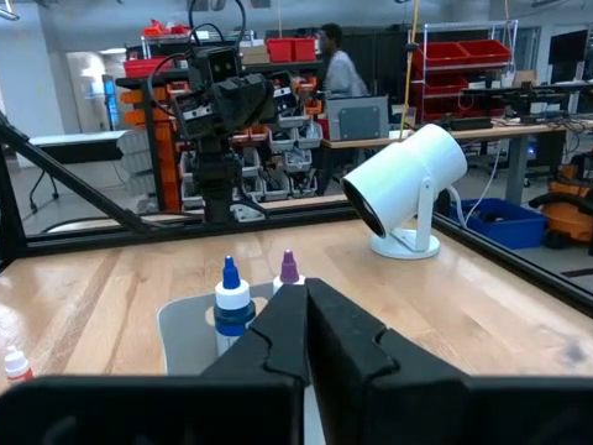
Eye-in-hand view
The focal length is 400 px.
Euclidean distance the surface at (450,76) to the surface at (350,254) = 3.89 m
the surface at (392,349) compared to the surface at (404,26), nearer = the surface at (392,349)
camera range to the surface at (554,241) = 2.64 m
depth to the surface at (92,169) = 3.38 m
